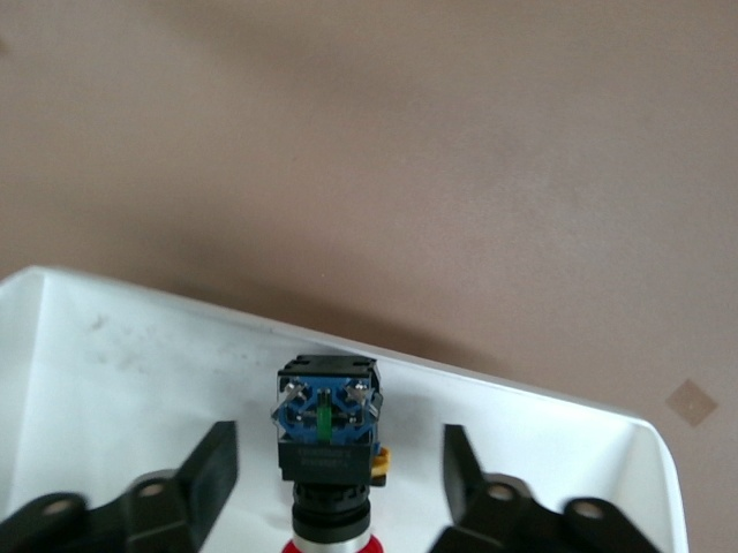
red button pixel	<329, 438>
